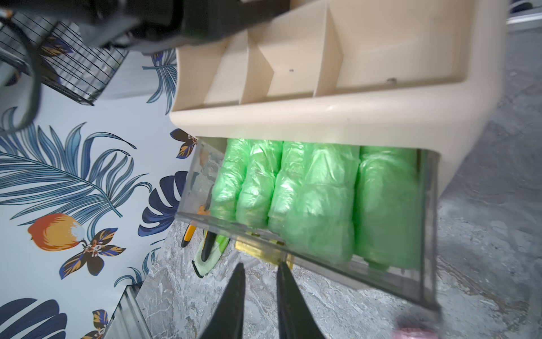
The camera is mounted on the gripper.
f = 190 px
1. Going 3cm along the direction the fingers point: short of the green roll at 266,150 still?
yep
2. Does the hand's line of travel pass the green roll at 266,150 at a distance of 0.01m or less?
nope
